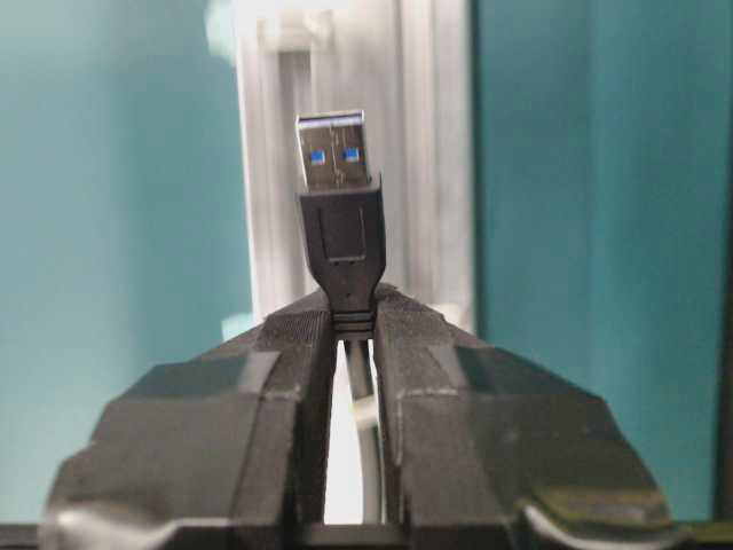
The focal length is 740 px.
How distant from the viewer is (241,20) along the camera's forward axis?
0.654 feet

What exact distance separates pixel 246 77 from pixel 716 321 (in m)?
0.162

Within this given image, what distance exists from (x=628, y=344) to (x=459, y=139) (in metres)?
0.086

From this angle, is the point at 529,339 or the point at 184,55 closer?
the point at 184,55

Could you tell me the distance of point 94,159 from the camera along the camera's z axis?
21.0 cm

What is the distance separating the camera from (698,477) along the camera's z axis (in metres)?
0.246

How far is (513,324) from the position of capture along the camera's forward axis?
0.230 m

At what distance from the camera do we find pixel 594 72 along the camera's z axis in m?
0.216

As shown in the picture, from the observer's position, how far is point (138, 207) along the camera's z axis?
213mm

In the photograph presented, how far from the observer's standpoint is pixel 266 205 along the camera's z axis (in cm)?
20.7

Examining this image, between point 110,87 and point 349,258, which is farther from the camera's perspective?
point 110,87

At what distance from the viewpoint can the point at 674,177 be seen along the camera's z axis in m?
0.224

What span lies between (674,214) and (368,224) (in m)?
0.125

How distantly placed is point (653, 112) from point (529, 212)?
1.82 inches

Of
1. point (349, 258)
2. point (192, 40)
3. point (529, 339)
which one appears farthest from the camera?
point (529, 339)

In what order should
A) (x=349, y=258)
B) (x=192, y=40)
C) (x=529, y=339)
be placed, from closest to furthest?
1. (x=349, y=258)
2. (x=192, y=40)
3. (x=529, y=339)

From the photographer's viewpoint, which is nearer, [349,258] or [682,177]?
[349,258]

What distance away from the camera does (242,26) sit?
0.200 metres

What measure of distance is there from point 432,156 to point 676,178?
0.077 metres

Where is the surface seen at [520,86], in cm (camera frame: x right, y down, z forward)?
(4.6, -5.8, 21.4)

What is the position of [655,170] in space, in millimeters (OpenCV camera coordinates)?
(88, -35, 223)

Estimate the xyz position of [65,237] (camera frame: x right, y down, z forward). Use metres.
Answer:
(-0.085, -0.014, 0.214)

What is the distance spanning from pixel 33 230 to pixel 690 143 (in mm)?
194
